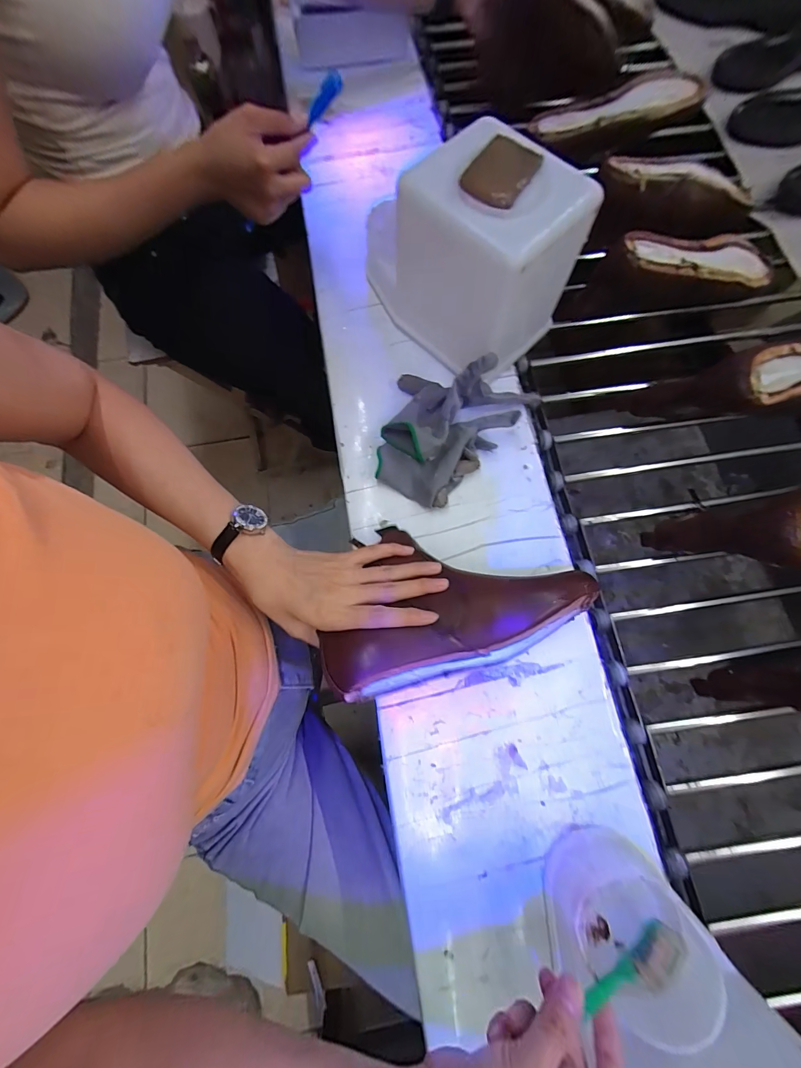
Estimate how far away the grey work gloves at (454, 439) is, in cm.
41.2
